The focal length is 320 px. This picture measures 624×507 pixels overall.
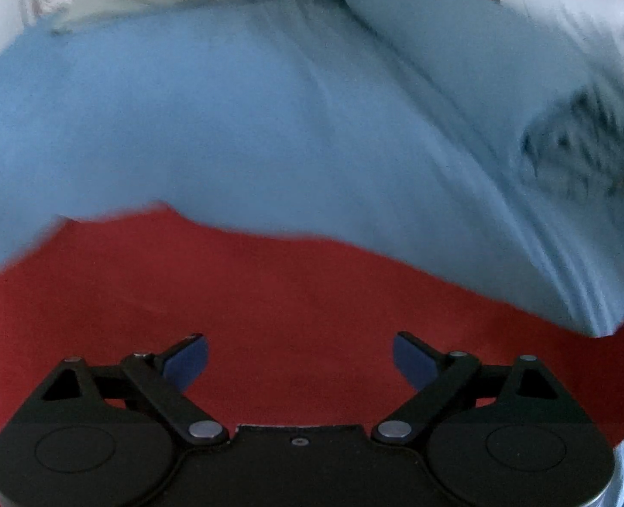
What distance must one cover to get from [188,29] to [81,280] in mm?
596

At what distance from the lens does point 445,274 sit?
9.95 inches

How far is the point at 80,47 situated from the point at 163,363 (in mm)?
796

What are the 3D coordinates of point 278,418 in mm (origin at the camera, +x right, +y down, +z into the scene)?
(-19, 97, 171)

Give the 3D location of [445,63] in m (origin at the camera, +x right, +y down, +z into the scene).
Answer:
(0.213, -0.302, 0.412)

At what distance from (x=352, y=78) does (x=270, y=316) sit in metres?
0.385

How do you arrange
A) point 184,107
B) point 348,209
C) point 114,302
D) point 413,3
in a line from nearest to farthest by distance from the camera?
1. point 114,302
2. point 348,209
3. point 184,107
4. point 413,3

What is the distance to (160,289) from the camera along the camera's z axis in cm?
20.5

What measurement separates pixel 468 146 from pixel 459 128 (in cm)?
4.0

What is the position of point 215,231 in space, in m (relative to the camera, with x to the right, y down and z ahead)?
(-0.074, -0.017, 0.236)

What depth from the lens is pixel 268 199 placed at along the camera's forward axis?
271mm

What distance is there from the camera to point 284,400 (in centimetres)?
17.8

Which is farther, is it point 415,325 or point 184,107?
point 184,107

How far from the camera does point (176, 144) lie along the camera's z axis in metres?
0.298

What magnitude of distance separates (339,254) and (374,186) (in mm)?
96

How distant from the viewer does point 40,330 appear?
169 mm

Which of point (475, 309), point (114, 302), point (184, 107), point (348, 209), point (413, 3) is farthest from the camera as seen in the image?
point (413, 3)

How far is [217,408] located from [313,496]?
0.148 meters

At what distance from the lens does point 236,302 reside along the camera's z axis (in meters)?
0.209

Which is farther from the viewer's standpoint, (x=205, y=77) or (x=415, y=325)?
(x=205, y=77)

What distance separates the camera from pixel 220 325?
0.651ft

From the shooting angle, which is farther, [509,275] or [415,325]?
[509,275]

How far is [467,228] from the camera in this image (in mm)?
289
